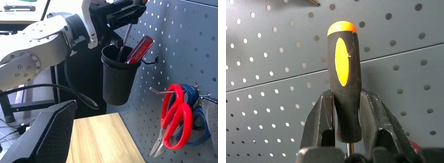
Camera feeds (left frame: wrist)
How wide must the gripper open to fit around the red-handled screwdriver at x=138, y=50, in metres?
Roughly 0.022 metres
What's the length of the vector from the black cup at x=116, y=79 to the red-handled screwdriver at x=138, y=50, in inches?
Roughly 2.7 inches
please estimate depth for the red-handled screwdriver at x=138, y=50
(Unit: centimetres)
Roughly 33.3 centimetres
